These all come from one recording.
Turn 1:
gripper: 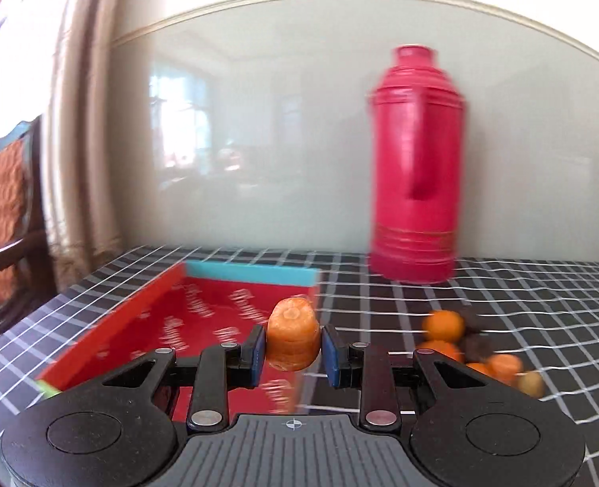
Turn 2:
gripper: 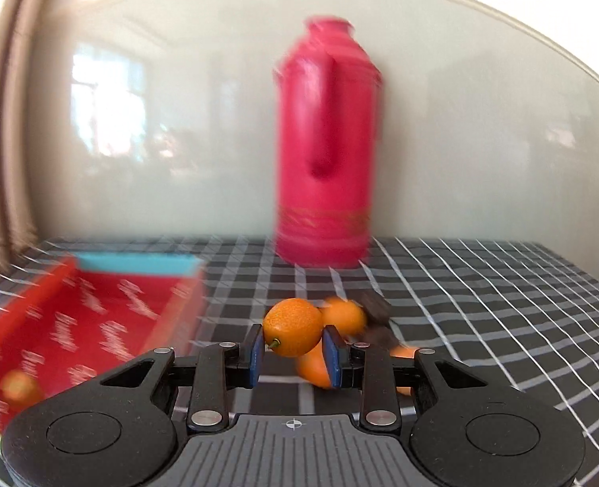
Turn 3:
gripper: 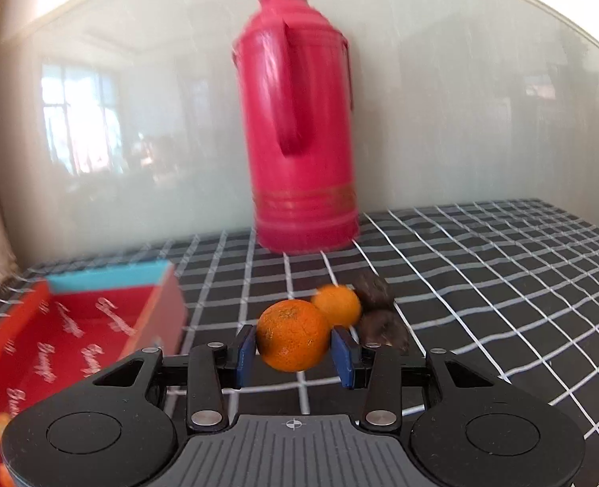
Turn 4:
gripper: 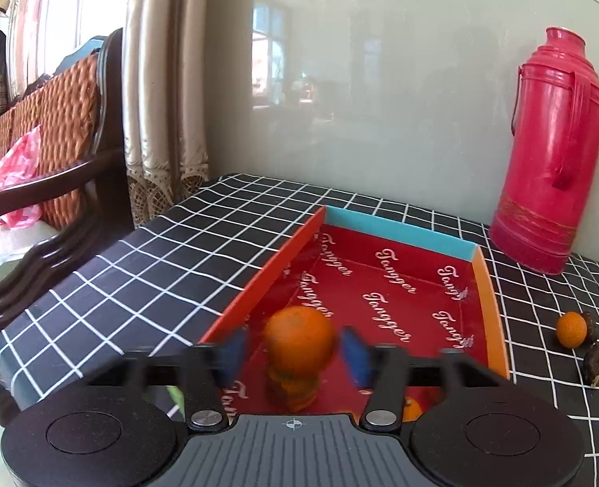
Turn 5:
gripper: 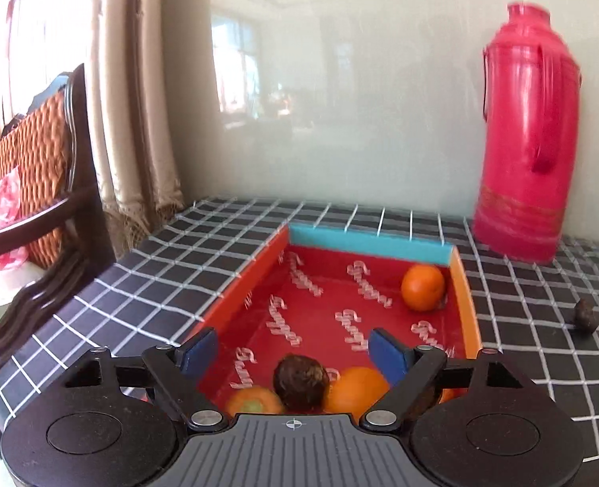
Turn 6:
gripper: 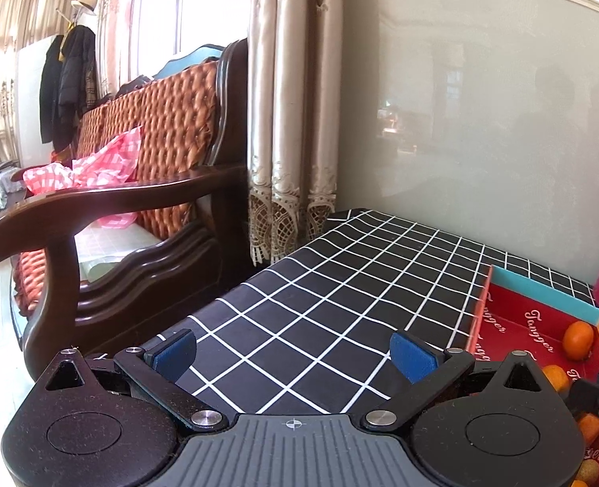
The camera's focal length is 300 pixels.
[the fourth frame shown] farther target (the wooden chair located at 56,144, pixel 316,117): The wooden chair located at 56,144.
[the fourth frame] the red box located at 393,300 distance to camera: 25.8 cm.
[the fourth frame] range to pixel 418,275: 28.7 cm.
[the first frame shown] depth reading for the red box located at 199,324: 30.3 cm.
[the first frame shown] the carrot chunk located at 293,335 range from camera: 12.3 cm.
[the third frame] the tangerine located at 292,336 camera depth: 12.7 cm.
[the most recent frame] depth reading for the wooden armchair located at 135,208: 45.0 cm.
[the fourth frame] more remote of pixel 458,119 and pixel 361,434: Pixel 458,119.
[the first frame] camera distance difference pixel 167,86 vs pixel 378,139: 13.4 cm.
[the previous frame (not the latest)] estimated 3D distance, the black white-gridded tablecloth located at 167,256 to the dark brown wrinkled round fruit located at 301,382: 27.1 cm.
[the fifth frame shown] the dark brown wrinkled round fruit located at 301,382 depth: 16.1 cm.
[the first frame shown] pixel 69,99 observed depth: 42.9 cm.
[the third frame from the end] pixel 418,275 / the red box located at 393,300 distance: 4.9 cm.
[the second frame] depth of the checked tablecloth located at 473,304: 30.8 cm.
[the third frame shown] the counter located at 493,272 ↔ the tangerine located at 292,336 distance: 26.4 cm.
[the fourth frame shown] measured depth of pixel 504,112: 36.8 cm.
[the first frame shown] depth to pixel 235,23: 47.5 cm.
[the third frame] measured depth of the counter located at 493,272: 27.6 cm.
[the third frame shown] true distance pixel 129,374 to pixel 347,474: 7.2 cm.
